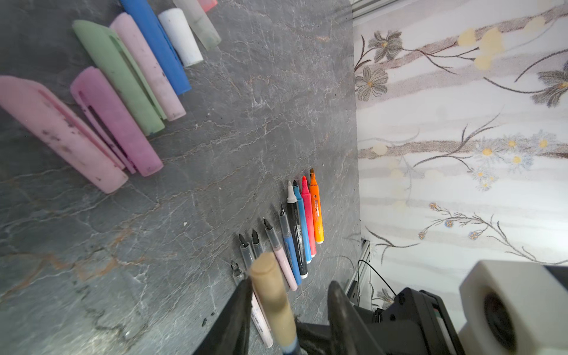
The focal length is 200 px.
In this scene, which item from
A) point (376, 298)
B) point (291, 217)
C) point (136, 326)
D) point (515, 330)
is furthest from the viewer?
point (376, 298)

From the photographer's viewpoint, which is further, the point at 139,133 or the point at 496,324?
the point at 139,133

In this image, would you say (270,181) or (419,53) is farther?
(419,53)

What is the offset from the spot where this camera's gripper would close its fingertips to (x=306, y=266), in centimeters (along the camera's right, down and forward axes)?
(2.5, 7.3, 19.3)

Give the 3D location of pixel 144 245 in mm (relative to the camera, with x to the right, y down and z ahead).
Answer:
(-94, 42, 129)

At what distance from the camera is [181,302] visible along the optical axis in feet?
0.491

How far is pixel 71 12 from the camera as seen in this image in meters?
0.102

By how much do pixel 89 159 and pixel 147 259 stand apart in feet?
0.221

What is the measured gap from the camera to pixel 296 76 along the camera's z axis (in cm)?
29.6

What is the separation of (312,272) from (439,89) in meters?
0.587

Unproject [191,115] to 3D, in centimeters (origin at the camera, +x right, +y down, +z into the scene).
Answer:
(-7.7, -4.5, 15.6)

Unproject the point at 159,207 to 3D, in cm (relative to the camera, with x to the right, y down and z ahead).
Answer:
(-8.9, 2.0, 13.7)

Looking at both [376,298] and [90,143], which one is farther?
[376,298]

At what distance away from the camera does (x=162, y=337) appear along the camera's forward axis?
5.43 inches

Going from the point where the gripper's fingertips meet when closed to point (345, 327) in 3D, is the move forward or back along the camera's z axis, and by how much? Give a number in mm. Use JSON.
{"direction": "back", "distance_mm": 31}

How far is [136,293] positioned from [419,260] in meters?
0.778

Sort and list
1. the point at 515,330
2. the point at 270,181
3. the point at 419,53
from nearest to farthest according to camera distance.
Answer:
1. the point at 515,330
2. the point at 270,181
3. the point at 419,53

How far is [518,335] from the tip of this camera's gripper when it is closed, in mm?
90

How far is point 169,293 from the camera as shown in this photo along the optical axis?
5.61 inches

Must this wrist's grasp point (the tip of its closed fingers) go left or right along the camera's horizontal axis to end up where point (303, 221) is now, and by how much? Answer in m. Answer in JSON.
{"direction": "right", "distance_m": 0.022}

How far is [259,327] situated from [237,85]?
0.240 meters

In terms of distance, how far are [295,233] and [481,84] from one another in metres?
0.621

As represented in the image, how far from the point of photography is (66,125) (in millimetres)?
93

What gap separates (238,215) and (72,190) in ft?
0.385

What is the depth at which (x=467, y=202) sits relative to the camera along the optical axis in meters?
0.569

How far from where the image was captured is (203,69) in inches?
6.53

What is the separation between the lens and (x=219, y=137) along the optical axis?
7.02 inches
